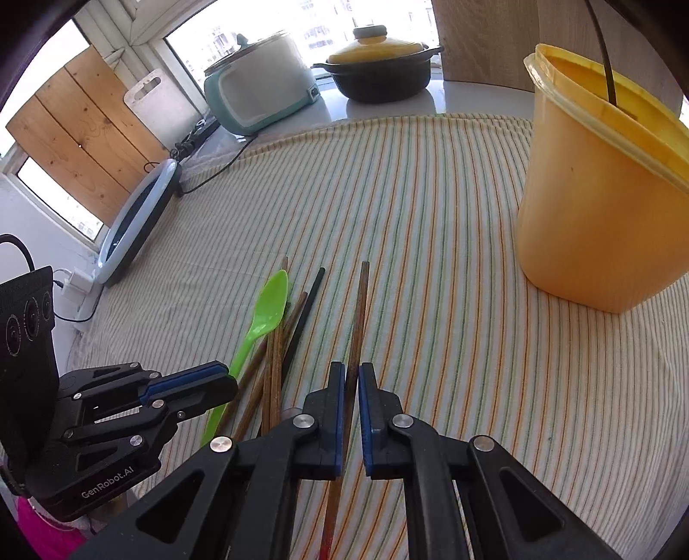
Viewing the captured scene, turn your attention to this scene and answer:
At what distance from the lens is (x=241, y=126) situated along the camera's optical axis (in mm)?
331

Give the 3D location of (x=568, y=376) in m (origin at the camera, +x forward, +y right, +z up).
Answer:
(0.123, 0.146, -0.050)

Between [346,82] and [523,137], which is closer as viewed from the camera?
[523,137]

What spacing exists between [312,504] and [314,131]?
15.22 inches

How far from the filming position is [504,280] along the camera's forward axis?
0.534 ft

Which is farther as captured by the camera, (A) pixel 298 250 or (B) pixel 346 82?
(B) pixel 346 82

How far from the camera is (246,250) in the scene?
0.24 metres

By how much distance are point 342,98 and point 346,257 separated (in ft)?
1.08

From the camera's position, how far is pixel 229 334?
0.21 m

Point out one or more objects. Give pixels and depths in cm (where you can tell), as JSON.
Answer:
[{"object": "brown chopstick", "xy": [360, 310]}, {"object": "yellow cup", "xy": [599, 207]}, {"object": "rice cooker", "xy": [259, 82], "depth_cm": 28.6}]

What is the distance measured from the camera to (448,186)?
20.7 centimetres

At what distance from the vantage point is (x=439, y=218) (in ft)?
0.65

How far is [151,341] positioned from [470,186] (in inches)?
14.23

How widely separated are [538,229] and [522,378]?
0.300 feet

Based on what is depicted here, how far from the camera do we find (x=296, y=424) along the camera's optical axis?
7.7cm

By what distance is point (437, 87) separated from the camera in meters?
0.30

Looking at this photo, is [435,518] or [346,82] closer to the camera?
[435,518]

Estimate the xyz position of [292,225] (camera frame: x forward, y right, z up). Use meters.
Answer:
(0.237, -0.051, 0.069)
